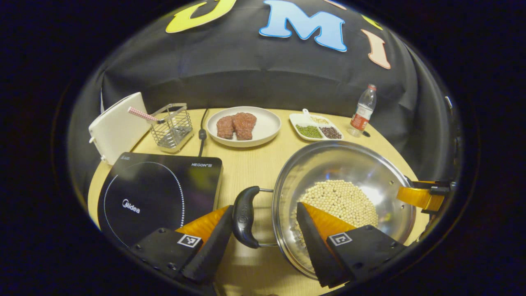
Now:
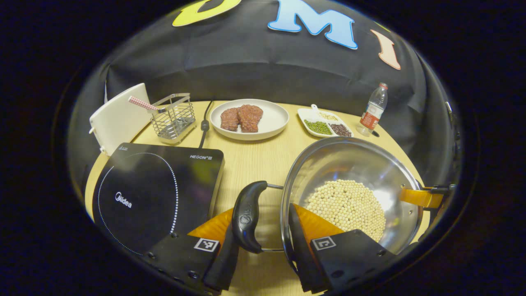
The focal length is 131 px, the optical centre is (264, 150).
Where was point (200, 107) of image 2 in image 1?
[196, 115]
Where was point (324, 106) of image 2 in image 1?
[315, 110]
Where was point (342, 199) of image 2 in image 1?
[332, 198]
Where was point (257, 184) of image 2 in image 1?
[252, 189]
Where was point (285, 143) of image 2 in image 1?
[278, 148]
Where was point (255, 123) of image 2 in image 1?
[249, 131]
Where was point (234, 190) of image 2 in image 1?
[233, 194]
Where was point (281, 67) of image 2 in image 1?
[272, 74]
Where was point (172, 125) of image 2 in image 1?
[171, 134]
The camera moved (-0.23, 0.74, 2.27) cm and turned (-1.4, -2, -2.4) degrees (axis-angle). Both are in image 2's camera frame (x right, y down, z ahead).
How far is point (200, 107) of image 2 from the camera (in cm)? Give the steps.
In image 1: (196, 115)
Lens distortion: too large to triangulate
Estimated depth ≈ 42.2 cm
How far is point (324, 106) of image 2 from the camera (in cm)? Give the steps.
In image 1: (315, 110)
Lens distortion: too large to triangulate
Estimated depth ≈ 48.0 cm
